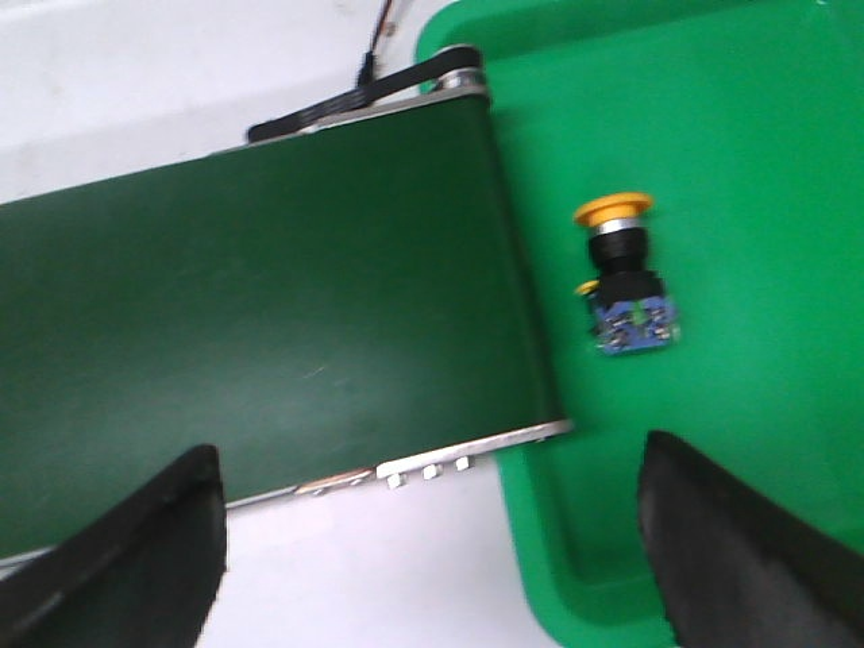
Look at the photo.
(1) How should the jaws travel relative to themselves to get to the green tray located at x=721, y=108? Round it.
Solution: 16 centimeters to the right, then 4 centimeters up, then 29 centimeters forward
